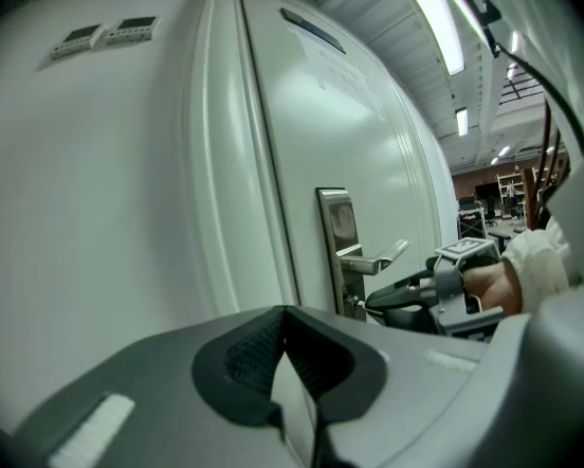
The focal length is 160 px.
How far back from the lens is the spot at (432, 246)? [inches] 25.0 in.
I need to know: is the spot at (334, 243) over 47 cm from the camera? Nope.
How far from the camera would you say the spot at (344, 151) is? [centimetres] 28.2 cm.
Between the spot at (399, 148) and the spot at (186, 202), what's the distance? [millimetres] 675 mm.
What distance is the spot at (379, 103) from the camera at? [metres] 0.458 m.
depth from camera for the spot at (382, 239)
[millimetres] 333 mm.
